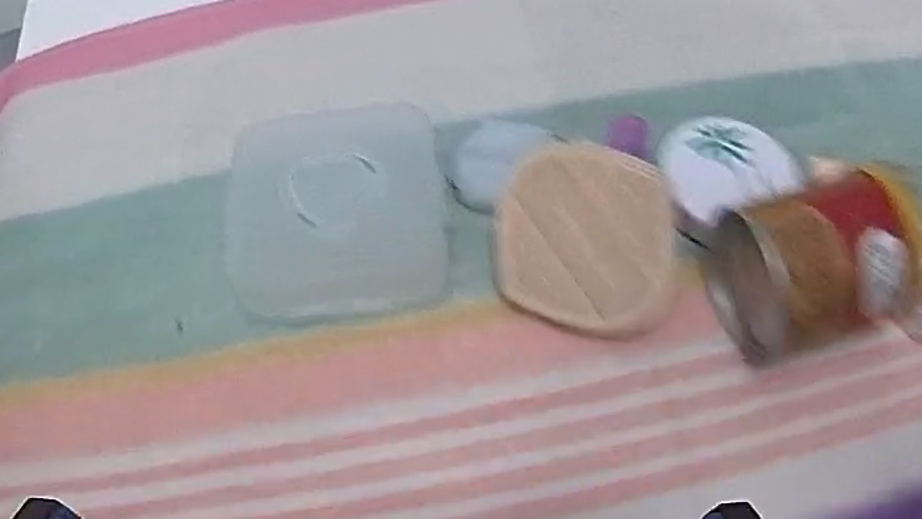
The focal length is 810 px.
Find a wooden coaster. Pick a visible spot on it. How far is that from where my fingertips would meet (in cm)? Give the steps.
Where the fingertips would meet: pixel (385, 500), depth ≈ 13.1 cm
Wooden coaster: pixel (583, 241), depth ≈ 27.1 cm
Forward = object depth − fingertip depth = 27.1 − 13.1 = 14.0 cm
Right of the fingertips ≈ 6.7 cm
Down from the fingertips ≈ -5.1 cm
Straight-line distance = √(forward² + right² + down²) = √(14.0² + 6.7² + (-5.1)²) = 16.3 cm
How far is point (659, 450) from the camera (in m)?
0.259
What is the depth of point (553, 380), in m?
0.276
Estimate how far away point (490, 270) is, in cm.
30.0
